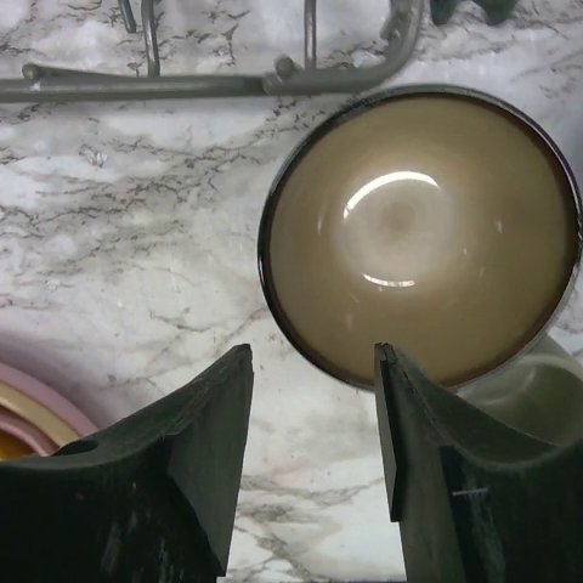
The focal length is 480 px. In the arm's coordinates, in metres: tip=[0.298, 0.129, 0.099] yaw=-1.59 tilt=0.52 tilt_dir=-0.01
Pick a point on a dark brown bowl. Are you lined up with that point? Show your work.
Dark brown bowl: pixel (420, 224)
Spot straight below the gripper: (320, 311)
Error right in the image ≈ 0.044 m
Error up in the image ≈ 0.027 m
Image right, in the arm's axes = (cos(yaw), sin(yaw)) = (cos(-1.59), sin(-1.59)) = (-0.019, -1.000)
Image up, in the arm's axes = (-sin(yaw), cos(yaw)) = (1.000, -0.019)
Move = error right × image right + error up × image up = 0.044 × (-0.019, -1.000) + 0.027 × (1.000, -0.019) = (0.026, -0.045) m
Target = tip + move = (0.298, 0.129) + (0.026, -0.045) = (0.324, 0.084) m
Distance to move = √(0.026² + (-0.045)²) = 0.052 m
Lined up (within 0.02 m)? 0.052 ≥ 0.02, so no
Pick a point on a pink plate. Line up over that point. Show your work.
Pink plate: pixel (34, 389)
Spot straight below the gripper: (320, 311)
Error right in the image ≈ -0.139 m
Error up in the image ≈ -0.048 m
Image right, in the arm's axes = (cos(yaw), sin(yaw)) = (cos(-1.59), sin(-1.59)) = (-0.019, -1.000)
Image up, in the arm's axes = (-sin(yaw), cos(yaw)) = (1.000, -0.019)
Move = error right × image right + error up × image up = -0.139 × (-0.019, -1.000) + (-0.048) × (1.000, -0.019) = (-0.045, 0.140) m
Target = tip + move = (0.298, 0.129) + (-0.045, 0.140) = (0.253, 0.269) m
Distance to move = √((-0.045)² + 0.140²) = 0.147 m
Lined up already (within 0.02 m)? 0.147 ≥ 0.02, so no
